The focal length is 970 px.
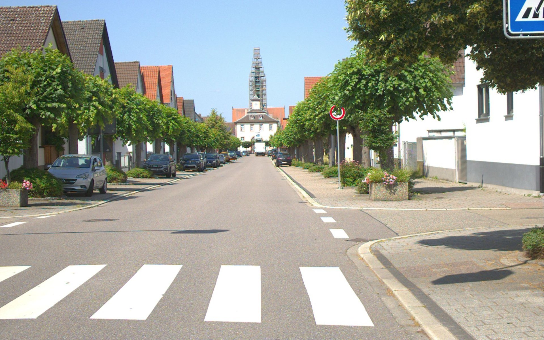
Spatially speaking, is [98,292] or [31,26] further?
[31,26]

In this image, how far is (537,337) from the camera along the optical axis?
7.82 metres

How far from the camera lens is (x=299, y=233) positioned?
17572 mm

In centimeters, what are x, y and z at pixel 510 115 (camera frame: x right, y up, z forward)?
(726, 152, 2926)

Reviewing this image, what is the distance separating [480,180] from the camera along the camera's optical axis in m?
33.9

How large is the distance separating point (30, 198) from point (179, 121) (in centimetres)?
4176

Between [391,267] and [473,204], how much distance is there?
1268 centimetres

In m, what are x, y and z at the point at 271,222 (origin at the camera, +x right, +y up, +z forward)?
(0.04, -1.14, 19.96)

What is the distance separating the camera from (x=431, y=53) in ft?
42.1

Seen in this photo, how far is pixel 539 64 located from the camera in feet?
41.4

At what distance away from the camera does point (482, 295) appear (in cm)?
1005

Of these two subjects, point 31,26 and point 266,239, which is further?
point 31,26

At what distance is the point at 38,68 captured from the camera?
3139 cm

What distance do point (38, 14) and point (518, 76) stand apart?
129ft

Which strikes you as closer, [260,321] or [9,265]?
[260,321]

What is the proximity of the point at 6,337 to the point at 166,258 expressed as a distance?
5.72m

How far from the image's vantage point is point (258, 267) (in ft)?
41.6

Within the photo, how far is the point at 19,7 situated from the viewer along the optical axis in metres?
49.3

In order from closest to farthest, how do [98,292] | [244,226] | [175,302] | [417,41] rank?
[175,302] < [98,292] < [417,41] < [244,226]

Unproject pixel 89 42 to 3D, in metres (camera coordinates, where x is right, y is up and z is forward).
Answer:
(-11.73, 8.03, 63.19)

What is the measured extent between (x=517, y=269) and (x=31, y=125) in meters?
19.0

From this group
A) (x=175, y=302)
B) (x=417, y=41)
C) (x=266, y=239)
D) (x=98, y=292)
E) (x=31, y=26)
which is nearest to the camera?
(x=175, y=302)

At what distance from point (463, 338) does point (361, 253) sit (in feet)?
21.7
